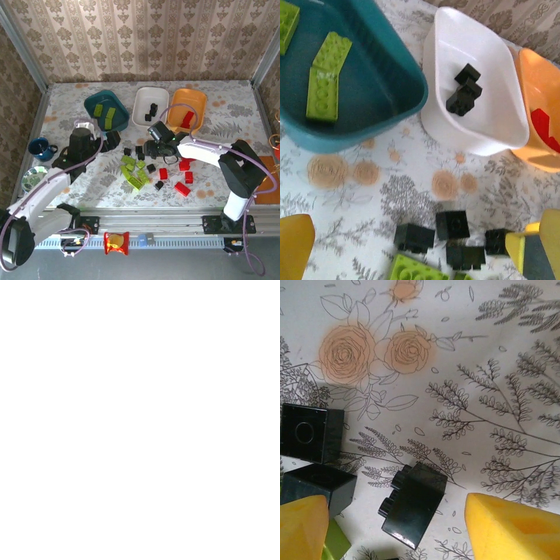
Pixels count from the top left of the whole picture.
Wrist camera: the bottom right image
Along the approach axis only, how far from the fingertips to the tipped black lego located at <413, 504>, in millimetres? A rough figure will do.
10

How far is the tipped black lego located at <413, 504> displaced sideways from the gripper fingers, in millimetres? A rough figure will do. Count left as positive.
-8

